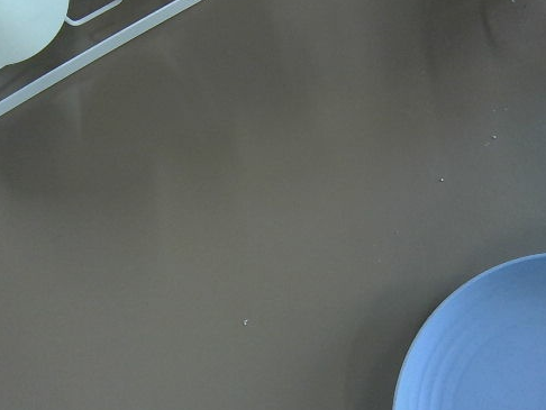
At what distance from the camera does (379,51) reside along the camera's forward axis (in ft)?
1.269

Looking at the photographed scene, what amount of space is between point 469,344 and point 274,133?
0.200m

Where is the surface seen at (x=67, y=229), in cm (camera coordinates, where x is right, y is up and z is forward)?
(-14.8, -1.8, 38.0)

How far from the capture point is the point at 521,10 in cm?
38.6

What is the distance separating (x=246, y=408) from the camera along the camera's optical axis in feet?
1.165

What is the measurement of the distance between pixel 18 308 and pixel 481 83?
0.369 meters

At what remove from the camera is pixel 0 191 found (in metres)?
0.387

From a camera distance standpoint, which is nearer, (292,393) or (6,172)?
(292,393)

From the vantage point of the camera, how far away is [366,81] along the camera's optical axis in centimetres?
38.4

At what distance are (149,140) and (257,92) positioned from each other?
0.283ft

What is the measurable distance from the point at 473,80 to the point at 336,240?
6.04 inches

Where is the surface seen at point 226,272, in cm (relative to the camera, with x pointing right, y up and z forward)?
(-3.3, -4.8, 36.9)

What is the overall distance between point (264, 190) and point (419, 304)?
13.6cm

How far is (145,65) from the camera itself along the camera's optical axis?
395 mm

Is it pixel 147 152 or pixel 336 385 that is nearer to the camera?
pixel 336 385

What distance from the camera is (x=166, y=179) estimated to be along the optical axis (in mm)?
381

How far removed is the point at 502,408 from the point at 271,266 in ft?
0.604

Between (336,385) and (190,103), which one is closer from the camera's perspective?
(336,385)

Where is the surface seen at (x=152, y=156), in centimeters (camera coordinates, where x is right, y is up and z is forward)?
(-8.8, 3.5, 38.4)

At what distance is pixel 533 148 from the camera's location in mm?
371

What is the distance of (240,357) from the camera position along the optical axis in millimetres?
360
